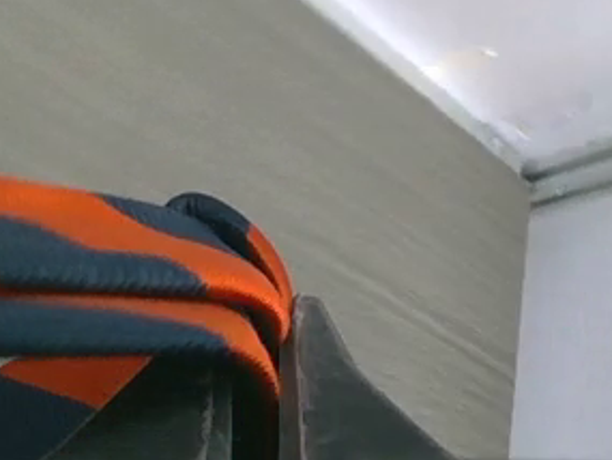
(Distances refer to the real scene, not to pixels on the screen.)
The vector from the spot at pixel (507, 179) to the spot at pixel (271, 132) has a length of 0.222m.
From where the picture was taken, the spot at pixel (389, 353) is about 0.528m away.
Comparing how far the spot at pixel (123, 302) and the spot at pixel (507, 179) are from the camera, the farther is the spot at pixel (507, 179).
